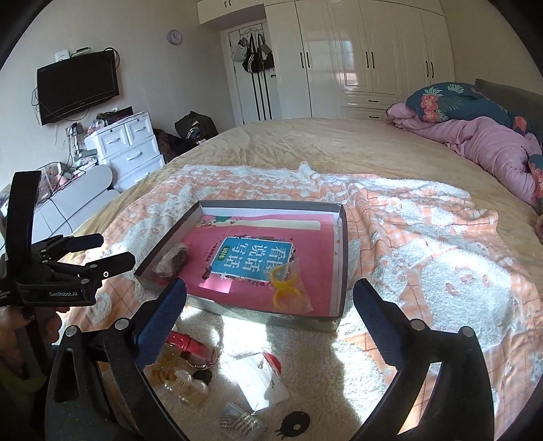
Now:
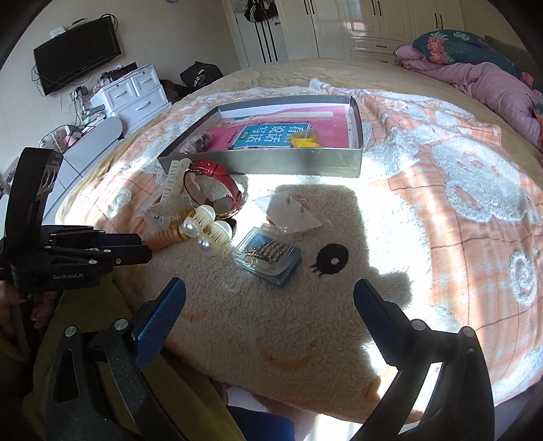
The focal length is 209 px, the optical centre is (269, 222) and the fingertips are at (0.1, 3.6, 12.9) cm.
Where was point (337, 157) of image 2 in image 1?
[314, 322]
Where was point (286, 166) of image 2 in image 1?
[262, 317]
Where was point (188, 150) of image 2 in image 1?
[163, 272]
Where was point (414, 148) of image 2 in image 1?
[402, 283]
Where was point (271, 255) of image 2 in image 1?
[241, 429]
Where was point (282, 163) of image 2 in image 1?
[258, 318]
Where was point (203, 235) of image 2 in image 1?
[182, 395]
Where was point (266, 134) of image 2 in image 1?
[245, 258]
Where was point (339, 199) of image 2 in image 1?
[310, 364]
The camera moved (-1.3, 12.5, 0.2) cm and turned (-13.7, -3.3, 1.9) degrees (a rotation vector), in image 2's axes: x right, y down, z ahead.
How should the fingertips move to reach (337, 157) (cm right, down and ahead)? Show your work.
In image 1: (314, 322)
Lens distortion: too large to triangulate
Depth ~ 21.2 cm
Right of the camera ~ 7.4 cm
Down from the camera ~ -7.2 cm
Offset = (right, down, depth) - fingertips = (7.4, -7.2, 21.2) - (0.1, 3.6, 12.9) = (7.3, -10.8, 8.3) cm
Between the fingers? no
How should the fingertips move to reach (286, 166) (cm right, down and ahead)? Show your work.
In image 1: (262, 317)
Lens distortion: too large to triangulate
Depth ~ 24.2 cm
Right of the camera ~ 2.0 cm
Down from the camera ~ -6.8 cm
Offset = (right, down, depth) - fingertips = (2.0, -6.8, 24.2) - (0.1, 3.6, 12.9) = (1.9, -10.4, 11.3) cm
Between the fingers? no
